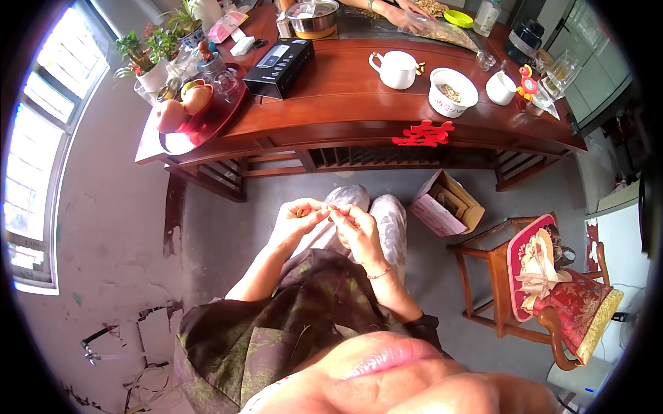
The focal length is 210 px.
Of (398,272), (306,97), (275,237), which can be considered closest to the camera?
(275,237)

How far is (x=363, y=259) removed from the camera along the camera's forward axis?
14.10 inches

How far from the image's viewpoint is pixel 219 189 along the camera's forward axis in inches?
37.44

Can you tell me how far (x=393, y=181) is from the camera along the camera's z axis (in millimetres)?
1149

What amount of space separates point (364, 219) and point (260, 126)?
0.306 metres

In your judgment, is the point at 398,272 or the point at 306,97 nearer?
the point at 306,97

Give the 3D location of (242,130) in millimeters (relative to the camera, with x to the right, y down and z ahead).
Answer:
(-211, -173, 445)

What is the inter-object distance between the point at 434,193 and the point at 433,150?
0.205 meters

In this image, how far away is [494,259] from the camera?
595mm

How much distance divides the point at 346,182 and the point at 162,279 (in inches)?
47.81

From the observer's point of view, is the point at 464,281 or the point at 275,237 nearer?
the point at 275,237

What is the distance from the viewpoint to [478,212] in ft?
2.623

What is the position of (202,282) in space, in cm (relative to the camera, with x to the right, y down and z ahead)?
(-79.4, 47.7, 106.2)

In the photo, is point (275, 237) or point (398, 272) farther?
point (398, 272)

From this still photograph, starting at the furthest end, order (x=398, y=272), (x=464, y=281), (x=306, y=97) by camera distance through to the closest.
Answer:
1. (x=464, y=281)
2. (x=398, y=272)
3. (x=306, y=97)

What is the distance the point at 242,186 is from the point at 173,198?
509 mm

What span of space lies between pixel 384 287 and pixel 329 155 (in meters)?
0.729

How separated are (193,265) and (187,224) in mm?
275

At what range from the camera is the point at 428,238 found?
3.521ft

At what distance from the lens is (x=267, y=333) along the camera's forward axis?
20.2cm

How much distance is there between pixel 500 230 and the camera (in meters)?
0.917

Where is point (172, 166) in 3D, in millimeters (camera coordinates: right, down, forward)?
(-573, -135, 592)

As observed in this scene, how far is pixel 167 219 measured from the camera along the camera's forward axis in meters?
1.015
